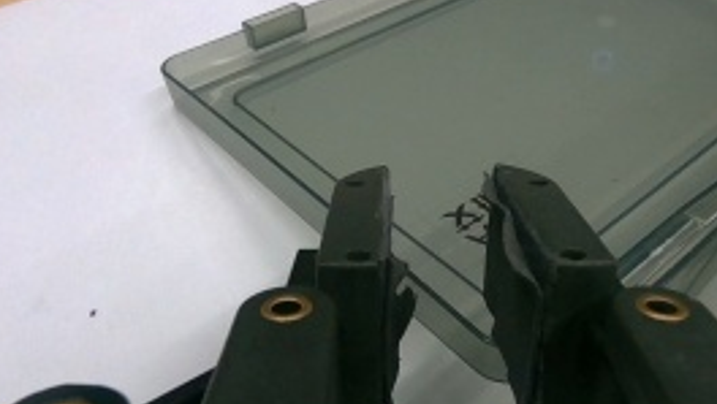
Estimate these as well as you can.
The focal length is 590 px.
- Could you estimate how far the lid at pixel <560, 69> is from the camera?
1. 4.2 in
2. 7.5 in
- 2
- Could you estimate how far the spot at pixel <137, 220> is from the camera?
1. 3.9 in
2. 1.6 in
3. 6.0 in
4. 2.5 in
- 3
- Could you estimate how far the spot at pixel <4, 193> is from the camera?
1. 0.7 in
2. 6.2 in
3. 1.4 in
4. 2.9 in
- 2
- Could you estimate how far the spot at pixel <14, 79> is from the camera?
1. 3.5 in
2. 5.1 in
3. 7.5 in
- 3
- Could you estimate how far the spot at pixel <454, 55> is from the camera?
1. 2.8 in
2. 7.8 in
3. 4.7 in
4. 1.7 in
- 2
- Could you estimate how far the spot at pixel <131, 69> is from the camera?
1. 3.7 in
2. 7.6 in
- 2
